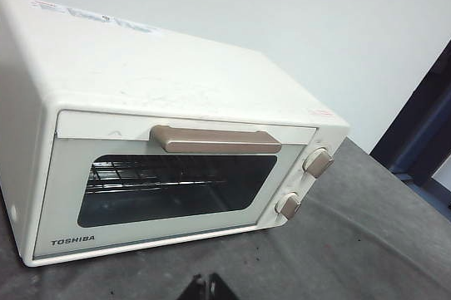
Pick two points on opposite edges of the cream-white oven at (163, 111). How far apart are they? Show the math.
True size ≈ 27.3 cm
Endpoints: (133, 249), (180, 34)
Size in pixels = √((180 − 133)² + (249 − 34)²) = 220 px
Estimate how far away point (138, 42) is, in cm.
40.2
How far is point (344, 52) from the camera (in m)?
1.17
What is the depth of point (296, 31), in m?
1.00
